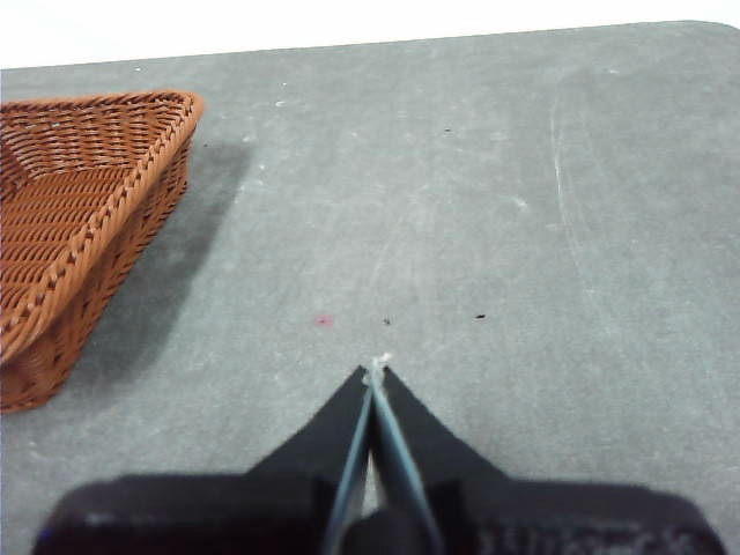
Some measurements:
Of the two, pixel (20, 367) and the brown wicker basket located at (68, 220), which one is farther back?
the brown wicker basket located at (68, 220)

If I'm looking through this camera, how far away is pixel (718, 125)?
~0.440 m

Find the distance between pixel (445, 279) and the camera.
~0.315 m

